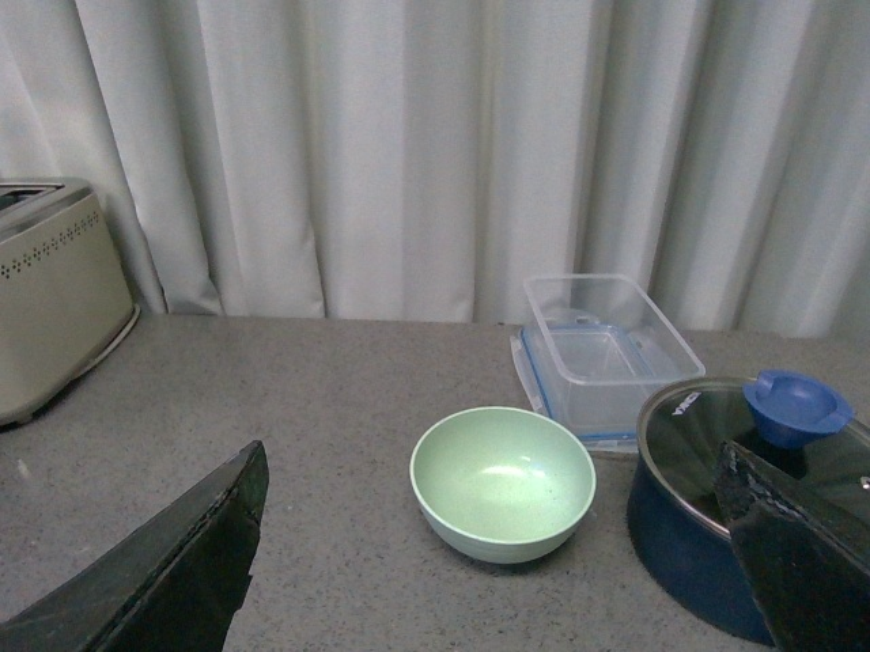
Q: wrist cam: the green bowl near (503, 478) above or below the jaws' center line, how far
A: Should be 10.1in down.
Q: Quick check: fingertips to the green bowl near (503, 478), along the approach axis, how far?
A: Approx. 9.8in.
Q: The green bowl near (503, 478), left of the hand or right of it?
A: Right, no doubt.
